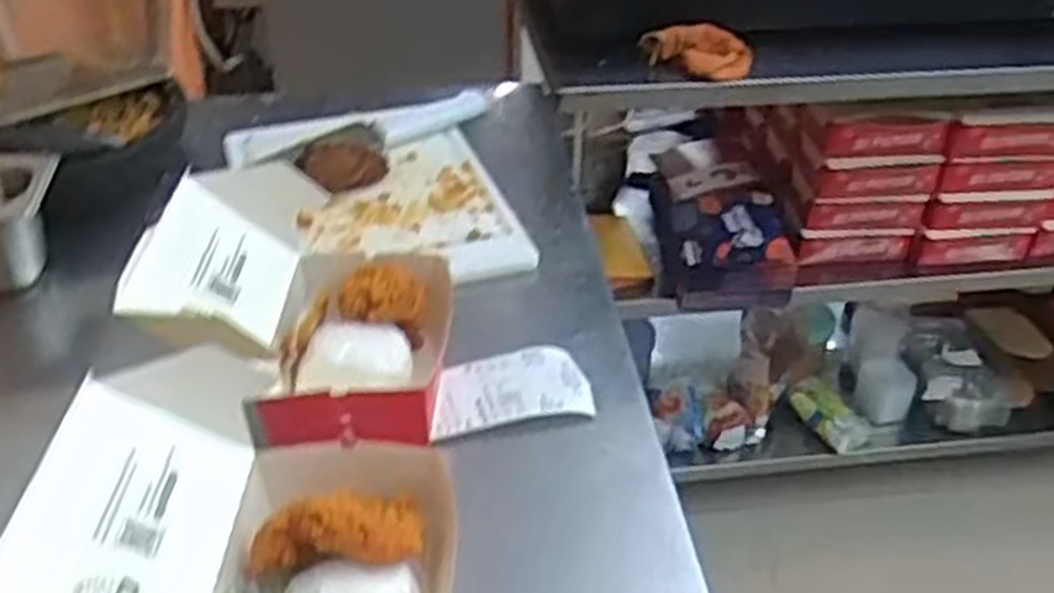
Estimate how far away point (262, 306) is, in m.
0.71
